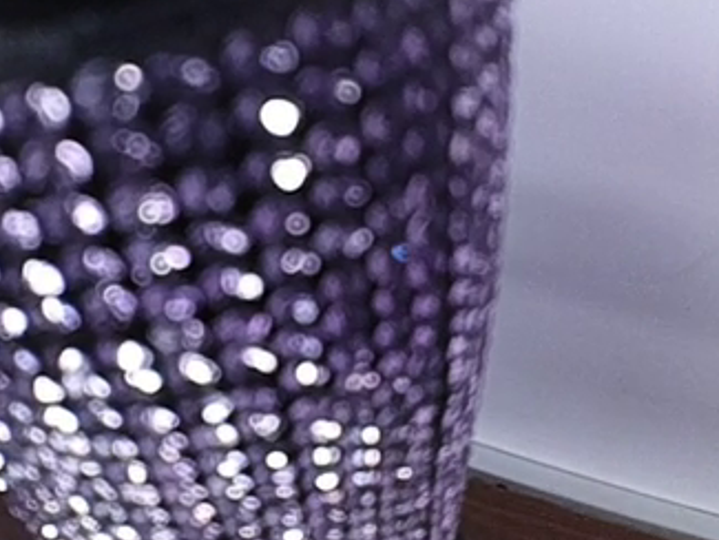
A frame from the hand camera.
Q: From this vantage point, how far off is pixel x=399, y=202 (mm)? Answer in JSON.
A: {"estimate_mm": 44}
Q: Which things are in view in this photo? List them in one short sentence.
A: There is a glittering purple object with a bumpy surface, a pale wall-like surface and a dark brown surface at the lower right.
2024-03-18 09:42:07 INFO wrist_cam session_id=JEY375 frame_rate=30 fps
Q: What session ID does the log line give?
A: JEY375
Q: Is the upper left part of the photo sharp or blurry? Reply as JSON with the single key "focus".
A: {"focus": "blurry"}
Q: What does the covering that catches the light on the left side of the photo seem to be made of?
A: Small shiny beads or sequins
